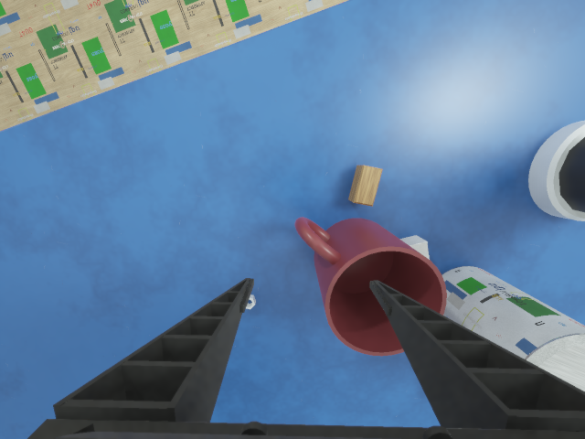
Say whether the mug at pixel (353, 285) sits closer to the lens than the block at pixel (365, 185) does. No.
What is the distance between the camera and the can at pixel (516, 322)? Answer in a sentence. The camera depth at the can at pixel (516, 322) is 17.0 cm.
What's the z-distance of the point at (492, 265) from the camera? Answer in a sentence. The estimated depth of the point at (492, 265) from the camera is 25.2 cm.
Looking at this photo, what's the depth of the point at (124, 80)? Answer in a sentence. The distance between the camera and the point at (124, 80) comes out to 85.6 cm.
